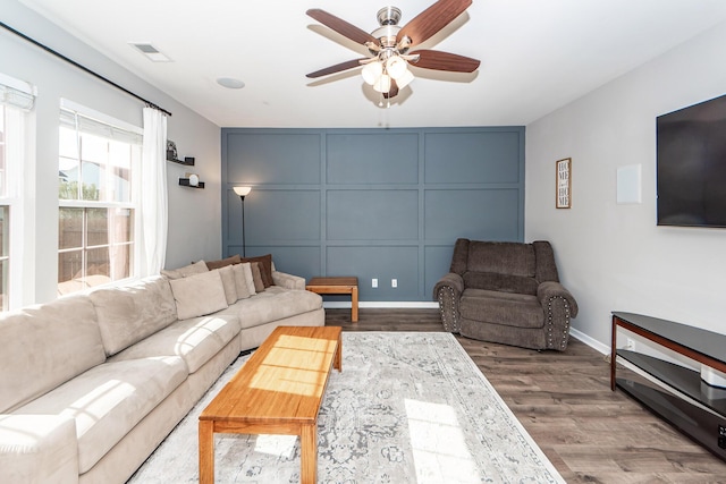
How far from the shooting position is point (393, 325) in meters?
4.20

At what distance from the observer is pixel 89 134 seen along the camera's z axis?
264 cm

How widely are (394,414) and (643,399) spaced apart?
1.76 m

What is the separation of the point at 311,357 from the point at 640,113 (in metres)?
3.35

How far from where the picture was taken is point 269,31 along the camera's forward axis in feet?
7.80

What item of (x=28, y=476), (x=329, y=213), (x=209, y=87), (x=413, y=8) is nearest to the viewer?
(x=28, y=476)

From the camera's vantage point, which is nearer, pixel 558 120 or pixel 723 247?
pixel 723 247

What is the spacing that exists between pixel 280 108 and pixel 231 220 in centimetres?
185

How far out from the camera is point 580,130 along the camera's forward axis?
3.72 metres

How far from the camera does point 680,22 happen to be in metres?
2.26

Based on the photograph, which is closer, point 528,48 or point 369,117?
point 528,48

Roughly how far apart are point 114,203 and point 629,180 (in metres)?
4.53

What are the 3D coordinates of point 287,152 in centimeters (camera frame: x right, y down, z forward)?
(-109, -129, 495)

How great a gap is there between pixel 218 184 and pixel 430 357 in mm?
3663

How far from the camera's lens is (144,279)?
2928 mm

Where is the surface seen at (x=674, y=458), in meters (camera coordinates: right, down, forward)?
(1.73, 1.20, 1.90)

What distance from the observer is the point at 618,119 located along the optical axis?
3176mm

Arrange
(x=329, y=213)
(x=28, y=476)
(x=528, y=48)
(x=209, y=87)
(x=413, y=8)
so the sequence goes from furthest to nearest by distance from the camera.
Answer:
(x=329, y=213), (x=209, y=87), (x=528, y=48), (x=413, y=8), (x=28, y=476)

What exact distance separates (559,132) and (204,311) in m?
4.36

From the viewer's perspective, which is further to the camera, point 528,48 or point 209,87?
point 209,87

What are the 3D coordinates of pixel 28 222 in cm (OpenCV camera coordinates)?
(-211, -12, 216)

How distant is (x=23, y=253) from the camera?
214cm

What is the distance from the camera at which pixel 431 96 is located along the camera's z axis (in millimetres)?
3684
